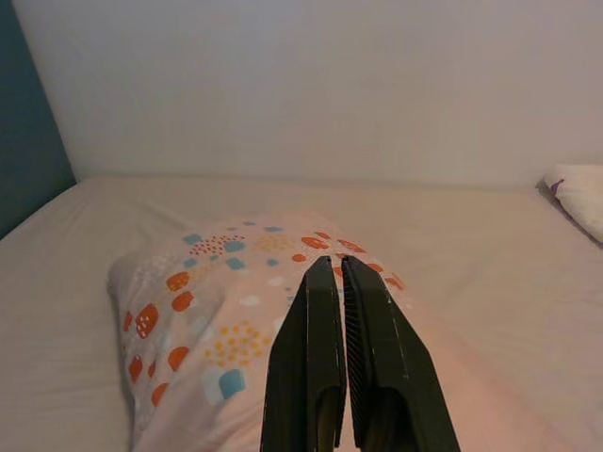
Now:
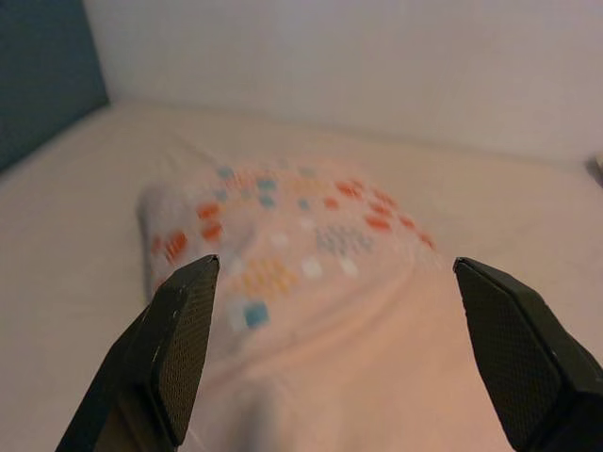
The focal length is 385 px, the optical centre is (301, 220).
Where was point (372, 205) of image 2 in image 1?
[339, 254]
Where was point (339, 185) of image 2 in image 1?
[306, 238]
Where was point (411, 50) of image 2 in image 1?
[361, 101]
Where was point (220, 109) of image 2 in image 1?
[186, 175]
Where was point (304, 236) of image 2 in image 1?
[275, 295]
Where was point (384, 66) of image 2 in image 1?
[338, 118]
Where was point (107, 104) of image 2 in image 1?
[75, 184]
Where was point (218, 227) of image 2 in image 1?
[188, 296]
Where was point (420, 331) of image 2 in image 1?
hidden
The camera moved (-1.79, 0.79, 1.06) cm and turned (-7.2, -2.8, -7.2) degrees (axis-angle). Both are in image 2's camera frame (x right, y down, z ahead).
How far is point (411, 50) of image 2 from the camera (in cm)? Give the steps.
Match in image 1: (361, 101)
Lens distortion: small
Without the rotation = (361, 101) rotated by (7.2, 2.8, 7.2) degrees = (402, 55)
Shift in x = 402 - 411 = -9 px, too small to triangulate
Depth by eye ≈ 86.1 cm
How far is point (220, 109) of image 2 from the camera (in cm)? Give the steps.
Match in image 1: (186, 175)
Lens distortion: small
Without the rotation = (186, 175) rotated by (7.2, 2.8, 7.2) degrees = (213, 113)
Shift in x = 213 - 220 = -7 px, too small to triangulate
Depth by eye ≈ 98.4 cm
